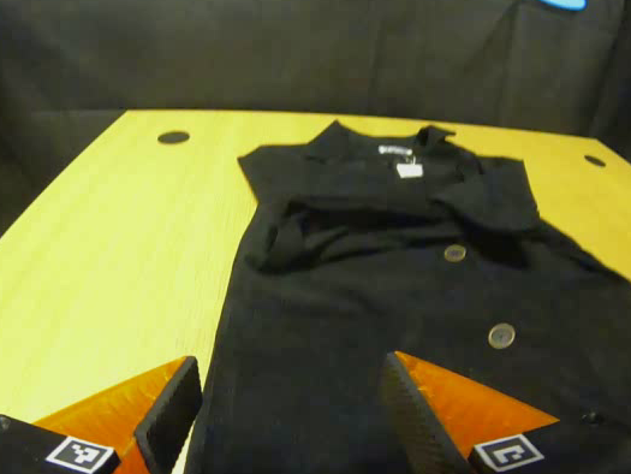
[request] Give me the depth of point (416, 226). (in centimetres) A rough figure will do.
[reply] approx. 36 cm
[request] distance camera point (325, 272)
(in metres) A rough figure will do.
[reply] approx. 0.32 m
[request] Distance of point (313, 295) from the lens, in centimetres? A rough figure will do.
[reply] approx. 30 cm
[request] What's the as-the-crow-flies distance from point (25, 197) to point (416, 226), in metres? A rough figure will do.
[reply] approx. 0.93 m
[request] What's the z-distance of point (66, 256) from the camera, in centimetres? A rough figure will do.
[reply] approx. 30 cm
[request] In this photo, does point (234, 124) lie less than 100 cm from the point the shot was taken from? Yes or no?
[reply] yes
